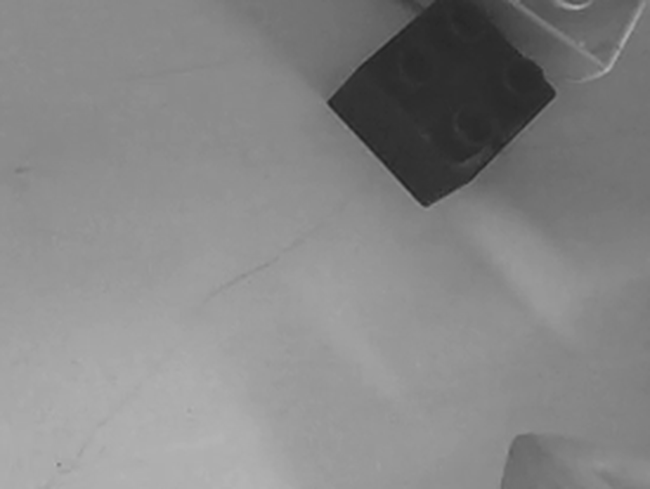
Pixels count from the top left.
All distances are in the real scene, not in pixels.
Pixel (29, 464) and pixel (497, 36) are 125 mm apart.
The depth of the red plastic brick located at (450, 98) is 189 mm.
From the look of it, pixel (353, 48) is 208 mm from the camera.
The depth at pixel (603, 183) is 221 mm.
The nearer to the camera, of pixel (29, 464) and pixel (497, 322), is pixel (29, 464).
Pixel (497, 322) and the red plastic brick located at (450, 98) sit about 49 mm from each other.
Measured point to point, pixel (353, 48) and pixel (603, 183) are 65 mm apart.
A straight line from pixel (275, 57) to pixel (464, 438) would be 88 mm long.
